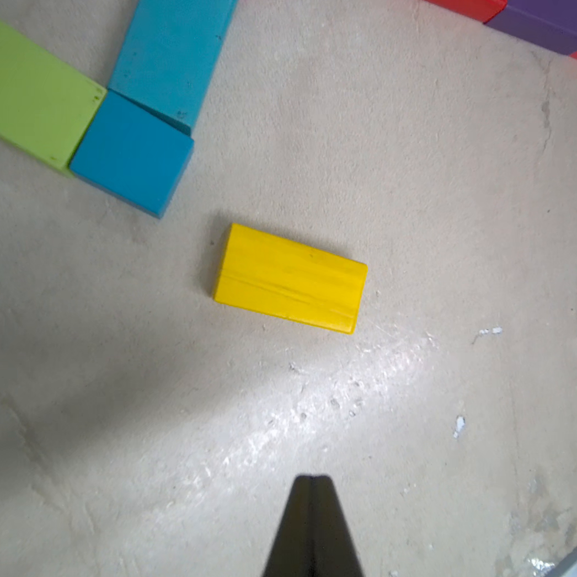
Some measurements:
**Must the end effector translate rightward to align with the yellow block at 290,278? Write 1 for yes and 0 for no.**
0

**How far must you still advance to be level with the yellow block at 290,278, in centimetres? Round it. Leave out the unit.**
7

